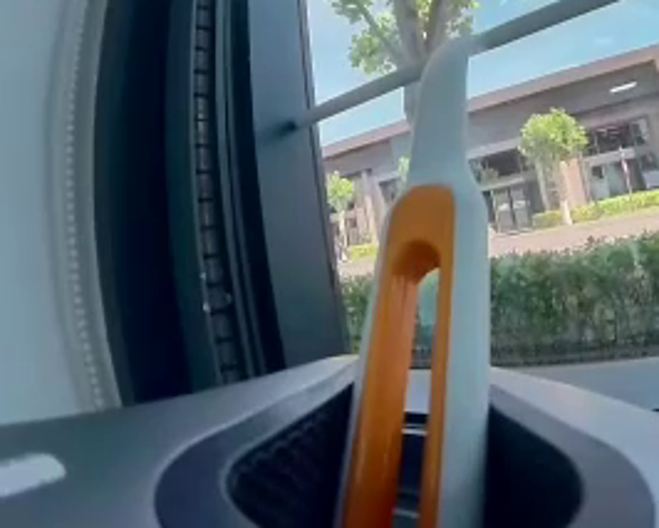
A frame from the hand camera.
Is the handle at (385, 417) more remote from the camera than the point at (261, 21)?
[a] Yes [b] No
b
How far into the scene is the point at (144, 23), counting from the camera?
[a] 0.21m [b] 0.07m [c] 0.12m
a
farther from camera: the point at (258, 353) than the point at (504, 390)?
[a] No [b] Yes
b
